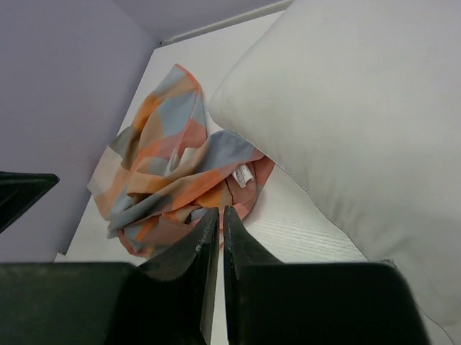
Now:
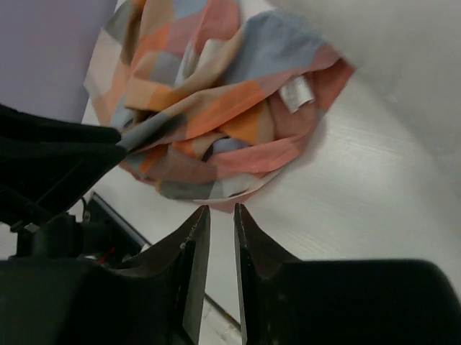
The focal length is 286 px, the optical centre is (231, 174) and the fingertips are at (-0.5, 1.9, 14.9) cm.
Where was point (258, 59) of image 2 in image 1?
[218, 157]
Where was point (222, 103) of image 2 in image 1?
[196, 184]
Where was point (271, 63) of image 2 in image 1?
[226, 159]
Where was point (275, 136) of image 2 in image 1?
[232, 203]
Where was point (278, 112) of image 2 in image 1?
[233, 188]
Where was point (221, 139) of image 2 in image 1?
[196, 209]
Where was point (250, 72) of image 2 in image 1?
[213, 165]
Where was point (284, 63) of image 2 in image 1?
[234, 158]
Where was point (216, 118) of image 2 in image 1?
[192, 194]
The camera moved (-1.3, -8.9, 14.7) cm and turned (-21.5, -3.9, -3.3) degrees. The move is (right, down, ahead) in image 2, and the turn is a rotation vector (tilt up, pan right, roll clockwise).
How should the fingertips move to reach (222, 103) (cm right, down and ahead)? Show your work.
Same point in image 1: (196, 184)
Lens distortion: small
Without the rotation = (196, 184) rotated by (21.5, 3.9, 3.3) degrees = (217, 71)
Disparity in y = 71 - 103 = -32 px
Pixels from centre = 71 - 174 = -103 px
Depth = (focal length * move down - pixels from centre * move ahead) / disparity = (286 * (-8.9) - (-103) * 14.7) / (-32) = (-2545.4 - (-1514.1)) / (-32) = -1031.3 / (-32) = 32.2 cm
Right of the camera = (x - centre x) * depth / focal length = (222 - 231) * 32.2 / 286 = -1.0 cm
Down from the camera = (y - centre y) * depth / focal length = (103 - 174) * 32.2 / 286 = -8.0 cm
Offset = (right, down, depth) - fingertips = (-1.0, -8.0, 32.2) - (-0.5, 1.9, 14.9) = (-0.5, -9.9, 17.3) cm
If I closed now, would that point be between the fingertips? no
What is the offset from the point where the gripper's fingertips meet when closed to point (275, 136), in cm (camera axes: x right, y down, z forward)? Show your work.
Same point in image 1: (232, 203)
Lens distortion: small
Without the rotation = (232, 203) rotated by (21.5, 3.9, 3.3) degrees = (254, 94)
Disparity in y = 94 - 136 = -42 px
Pixels from centre = 94 - 174 = -80 px
Depth = (focal length * move down - pixels from centre * move ahead) / disparity = (286 * (-8.9) - (-80) * 14.7) / (-42) = (-2545.4 - (-1176)) / (-42) = -1369.4 / (-42) = 32.6 cm
Right of the camera = (x - centre x) * depth / focal length = (275 - 231) * 32.6 / 286 = 5.0 cm
Down from the camera = (y - centre y) * depth / focal length = (136 - 174) * 32.6 / 286 = -4.3 cm
Offset = (right, down, depth) - fingertips = (5.0, -4.3, 32.6) - (-0.5, 1.9, 14.9) = (5.5, -6.2, 17.7) cm
If I closed now, would that point be between the fingertips? no
